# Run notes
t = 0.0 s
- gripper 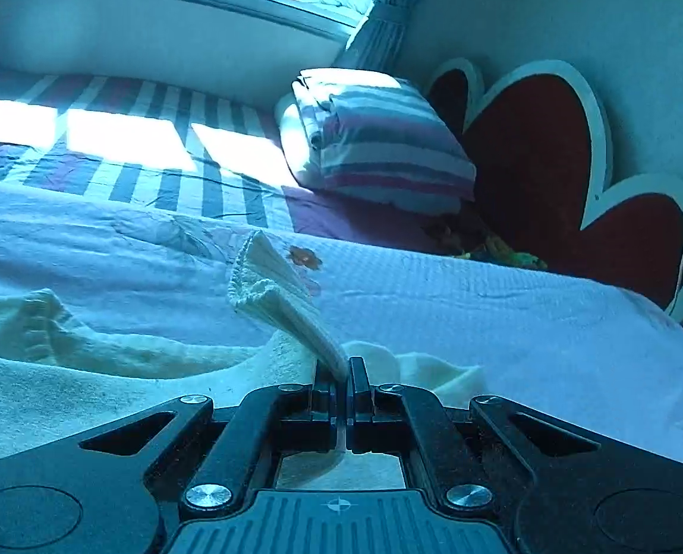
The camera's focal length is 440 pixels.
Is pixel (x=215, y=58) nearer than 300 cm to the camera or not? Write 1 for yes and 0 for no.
1
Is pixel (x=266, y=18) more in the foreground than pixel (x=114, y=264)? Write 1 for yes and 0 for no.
0
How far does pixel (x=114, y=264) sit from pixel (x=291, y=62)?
165 cm.
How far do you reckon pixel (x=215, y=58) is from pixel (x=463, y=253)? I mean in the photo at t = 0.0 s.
122 cm.
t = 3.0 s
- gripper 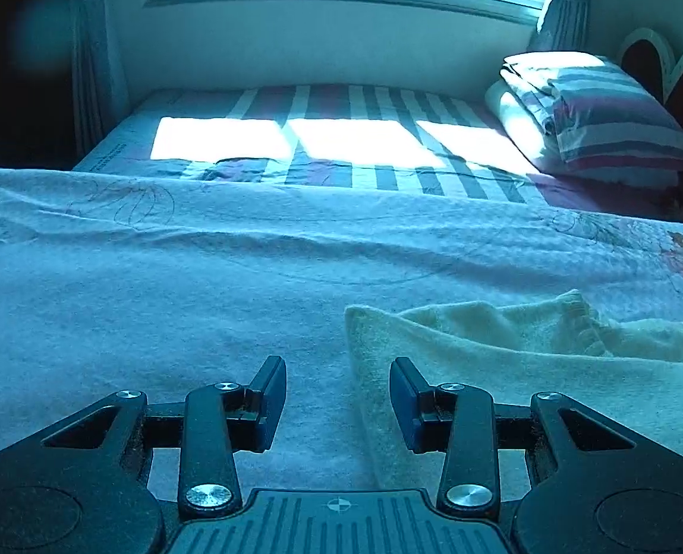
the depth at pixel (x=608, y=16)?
138 cm.
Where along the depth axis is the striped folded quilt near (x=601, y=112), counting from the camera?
102 cm.
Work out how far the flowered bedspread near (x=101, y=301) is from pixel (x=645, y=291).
36 cm.
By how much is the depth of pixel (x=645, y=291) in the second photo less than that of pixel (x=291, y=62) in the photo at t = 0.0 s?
141 cm.
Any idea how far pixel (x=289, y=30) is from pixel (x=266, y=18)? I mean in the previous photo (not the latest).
11 cm.
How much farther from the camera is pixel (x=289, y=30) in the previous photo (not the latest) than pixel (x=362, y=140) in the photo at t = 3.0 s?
38 cm.
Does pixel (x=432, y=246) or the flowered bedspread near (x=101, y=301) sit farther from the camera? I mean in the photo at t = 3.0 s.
Pixel (x=432, y=246).
